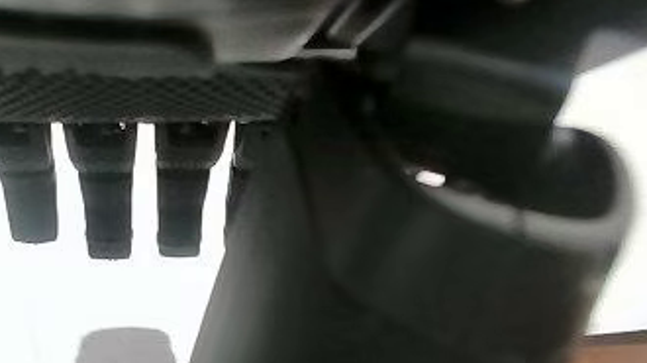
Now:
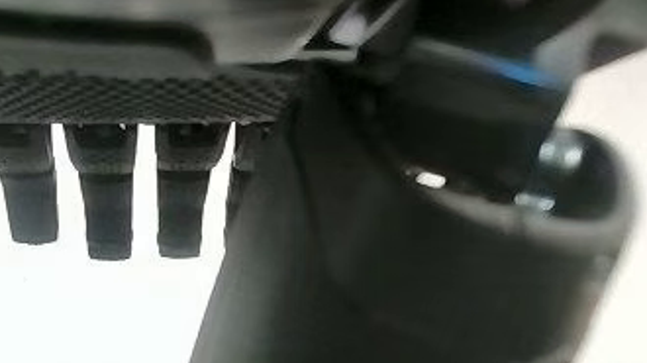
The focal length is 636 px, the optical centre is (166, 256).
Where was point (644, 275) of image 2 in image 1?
out of view
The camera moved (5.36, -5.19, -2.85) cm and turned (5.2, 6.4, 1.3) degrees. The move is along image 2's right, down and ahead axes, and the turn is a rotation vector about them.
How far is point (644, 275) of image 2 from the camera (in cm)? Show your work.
Match in image 1: out of view, so can't triangulate
Depth ≈ 76.0 cm
